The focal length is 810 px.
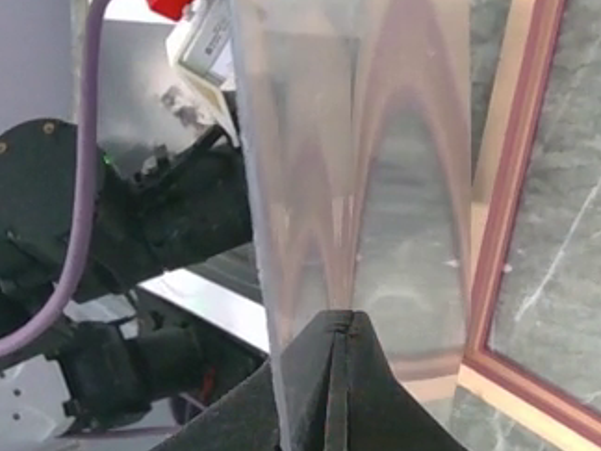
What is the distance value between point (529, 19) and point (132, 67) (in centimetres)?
44.3

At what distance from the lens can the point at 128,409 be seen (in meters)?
0.680

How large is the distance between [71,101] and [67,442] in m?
0.420

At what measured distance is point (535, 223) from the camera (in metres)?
0.462

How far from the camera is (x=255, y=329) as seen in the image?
69.4 cm

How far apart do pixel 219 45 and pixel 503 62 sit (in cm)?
16.4

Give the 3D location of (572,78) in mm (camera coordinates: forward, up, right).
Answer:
(429, 80, 149)

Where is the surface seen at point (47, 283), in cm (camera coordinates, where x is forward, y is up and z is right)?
(40.9, -2.8, -12.4)

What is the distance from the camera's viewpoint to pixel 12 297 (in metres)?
0.414

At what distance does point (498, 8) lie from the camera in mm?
460

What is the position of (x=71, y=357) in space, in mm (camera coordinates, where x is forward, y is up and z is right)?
(666, -106, -183)

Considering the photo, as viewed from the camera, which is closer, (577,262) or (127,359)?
(577,262)

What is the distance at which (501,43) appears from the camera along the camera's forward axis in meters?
0.461

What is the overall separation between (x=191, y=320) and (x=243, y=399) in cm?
67.7

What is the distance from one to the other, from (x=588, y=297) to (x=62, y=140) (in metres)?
0.289

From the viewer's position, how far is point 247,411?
95 mm

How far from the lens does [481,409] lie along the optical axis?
517 millimetres

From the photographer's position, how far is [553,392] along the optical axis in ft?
1.539

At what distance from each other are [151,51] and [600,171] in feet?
1.474
